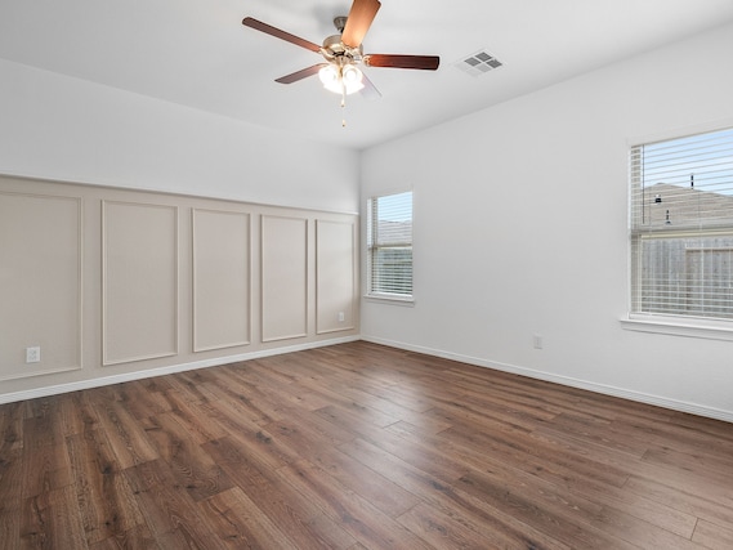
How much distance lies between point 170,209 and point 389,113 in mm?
2592

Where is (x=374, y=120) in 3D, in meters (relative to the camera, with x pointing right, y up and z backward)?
(0.10, 1.83, -4.44)

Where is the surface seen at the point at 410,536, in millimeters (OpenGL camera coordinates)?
(188, -1106, -1581)

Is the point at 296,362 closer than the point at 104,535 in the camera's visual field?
No

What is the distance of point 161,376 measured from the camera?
157 inches

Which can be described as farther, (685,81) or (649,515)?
(685,81)

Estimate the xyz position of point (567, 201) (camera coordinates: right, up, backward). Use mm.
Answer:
(1881, 686, -3417)

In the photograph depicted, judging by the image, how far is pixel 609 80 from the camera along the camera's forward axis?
3119 millimetres

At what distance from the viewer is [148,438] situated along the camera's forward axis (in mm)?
2567

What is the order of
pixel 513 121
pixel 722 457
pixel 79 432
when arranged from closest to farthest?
pixel 722 457 → pixel 79 432 → pixel 513 121

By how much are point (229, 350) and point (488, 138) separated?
150 inches

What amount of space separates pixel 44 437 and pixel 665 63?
5.26 metres

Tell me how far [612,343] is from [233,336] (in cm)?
394

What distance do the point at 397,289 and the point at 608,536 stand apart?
12.7ft

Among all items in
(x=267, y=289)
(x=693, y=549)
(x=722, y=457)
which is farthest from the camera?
(x=267, y=289)

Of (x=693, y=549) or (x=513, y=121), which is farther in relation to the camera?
(x=513, y=121)

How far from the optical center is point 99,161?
370 centimetres

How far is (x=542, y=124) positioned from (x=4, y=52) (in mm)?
4662

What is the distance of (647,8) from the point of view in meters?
2.42

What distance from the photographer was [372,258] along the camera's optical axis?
5.66 metres

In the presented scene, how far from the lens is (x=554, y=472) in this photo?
6.64 feet

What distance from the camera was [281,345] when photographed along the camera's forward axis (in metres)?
4.91

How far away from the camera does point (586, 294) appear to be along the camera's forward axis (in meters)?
3.30
